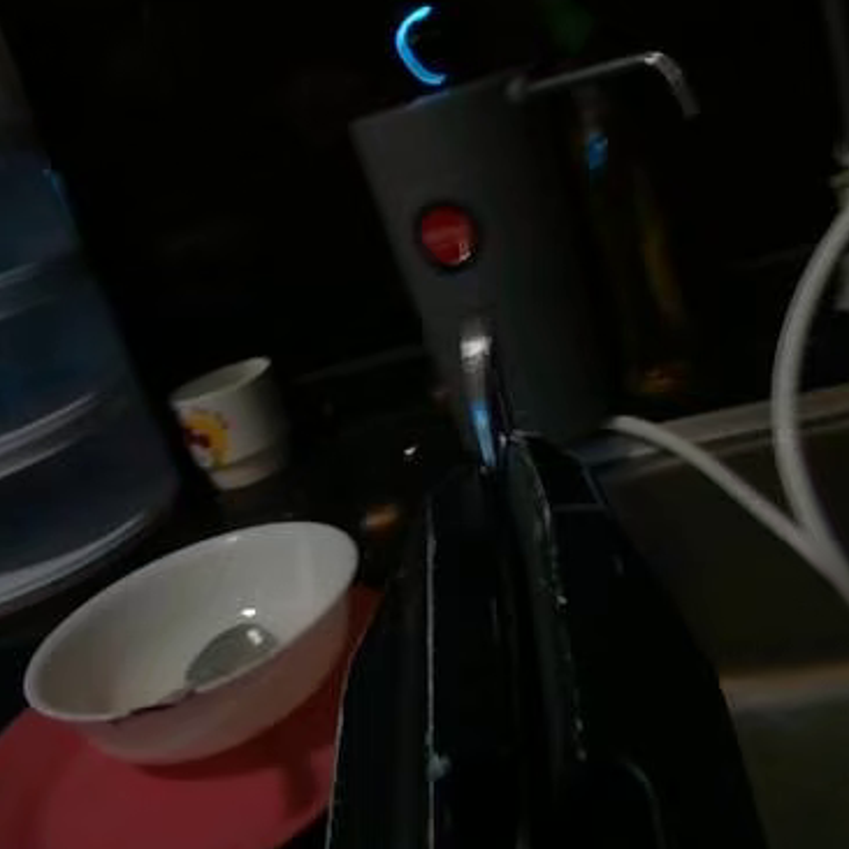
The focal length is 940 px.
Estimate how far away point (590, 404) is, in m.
0.63
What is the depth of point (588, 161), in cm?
61.9
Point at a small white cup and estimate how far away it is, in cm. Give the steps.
Position in the image: (235, 418)
Endpoints: (186, 443), (283, 411)
Size in the image = √((283 - 186)² + (443 - 411)²) = 102 px
Actual size ≈ 8.0 cm
Distance from the camera = focal length × actual size / size in the image = 940 × 8.0 / 102 = 73.7 cm
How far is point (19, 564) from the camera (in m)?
0.68
